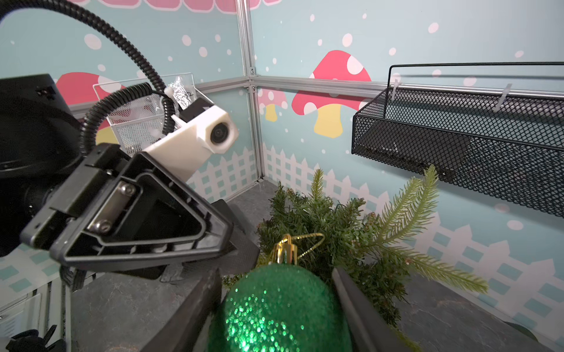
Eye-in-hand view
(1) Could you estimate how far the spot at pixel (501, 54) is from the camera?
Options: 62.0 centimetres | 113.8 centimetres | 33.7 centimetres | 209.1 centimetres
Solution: 33.7 centimetres
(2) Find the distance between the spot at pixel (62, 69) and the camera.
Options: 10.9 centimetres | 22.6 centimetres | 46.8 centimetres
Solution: 46.8 centimetres
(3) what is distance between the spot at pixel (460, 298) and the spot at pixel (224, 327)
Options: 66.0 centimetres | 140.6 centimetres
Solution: 66.0 centimetres
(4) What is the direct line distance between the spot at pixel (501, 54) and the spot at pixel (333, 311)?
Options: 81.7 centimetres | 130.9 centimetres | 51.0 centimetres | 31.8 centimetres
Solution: 51.0 centimetres
